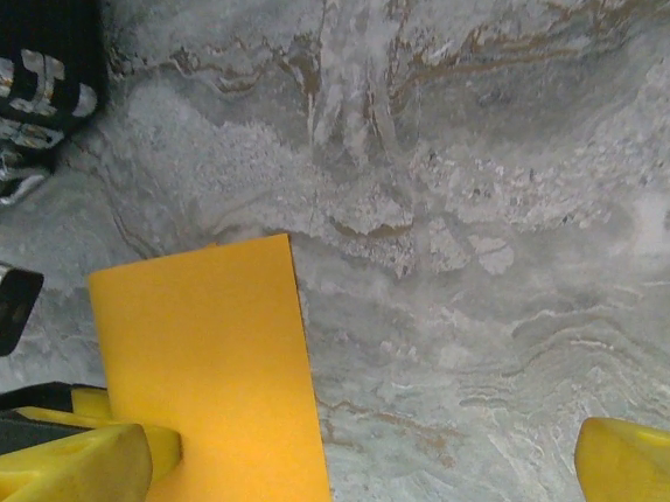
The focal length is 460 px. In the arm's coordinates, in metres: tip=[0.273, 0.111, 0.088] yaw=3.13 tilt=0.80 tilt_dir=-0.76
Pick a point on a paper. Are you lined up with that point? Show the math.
Paper: pixel (206, 388)
Where the gripper would land if lowered straight down: (497, 386)
Offset right in the image ≈ -0.124 m
Offset up in the image ≈ -0.007 m
Image right, in the arm's axes = (cos(yaw), sin(yaw)) = (cos(3.13), sin(3.13)) = (-1.000, 0.012)
Image up, in the arm's axes = (-sin(yaw), cos(yaw)) = (-0.012, -1.000)
Move = offset right * image right + offset up * image up = -0.124 * (-1.000, 0.012) + (-0.007) * (-0.012, -1.000) = (0.124, 0.006) m
New position = tip + move = (0.273, 0.111) + (0.124, 0.006) = (0.397, 0.117) m
Length of the move = sqrt(0.124^2 + 0.006^2) = 0.124 m
Lined up (within 0.02 m)? 0.124 >= 0.02, so no
